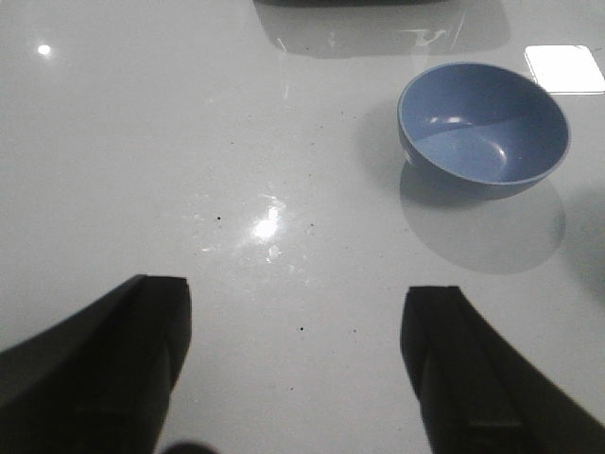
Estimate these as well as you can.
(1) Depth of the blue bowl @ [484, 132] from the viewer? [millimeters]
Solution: 432 millimeters
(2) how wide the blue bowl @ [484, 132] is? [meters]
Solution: 0.132 meters
